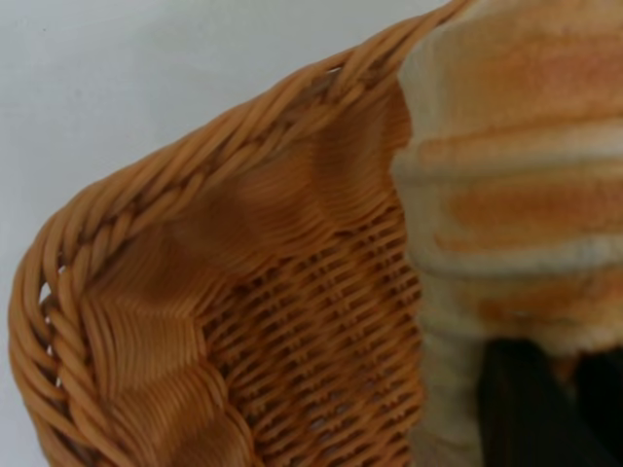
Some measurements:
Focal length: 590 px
Q: How far from the camera would you say the point at <13, 212> is (centimeters)? Leave out the unit.
A: 18.0
Q: Find the distance between the point at <13, 39> and the camera. Give it in centimeters. Leave out the unit.
A: 18.9
Q: In this picture, how far from the camera is the point at <310, 20> (centimeters)? Leave out the unit.
A: 21.3
